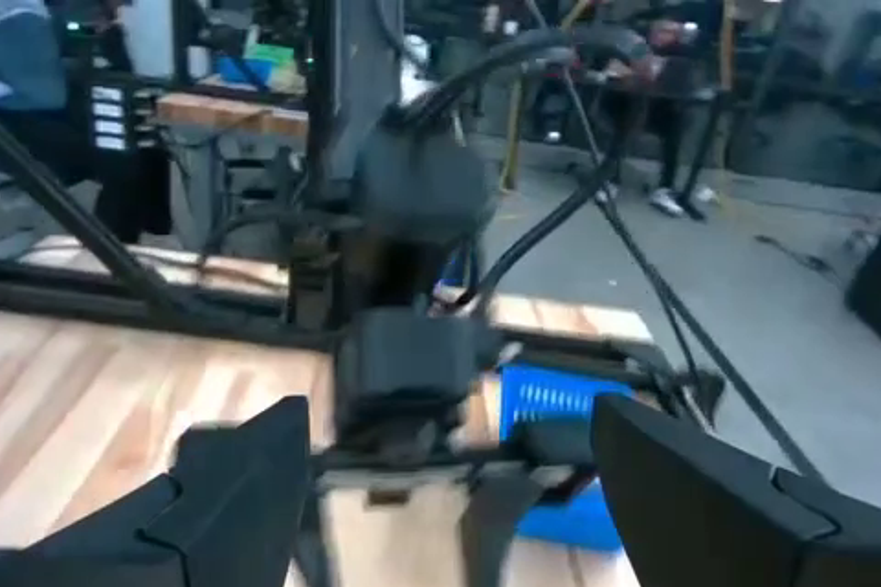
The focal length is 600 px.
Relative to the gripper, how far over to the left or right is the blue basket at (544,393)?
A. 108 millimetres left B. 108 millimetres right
B. 108 millimetres right

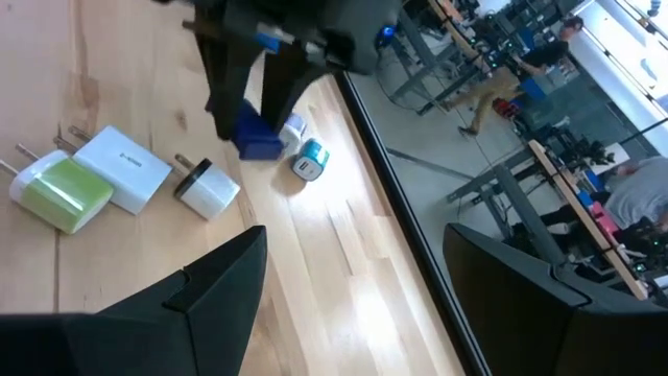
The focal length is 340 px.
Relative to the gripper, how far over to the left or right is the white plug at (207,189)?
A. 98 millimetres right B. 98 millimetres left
B. 98 millimetres left

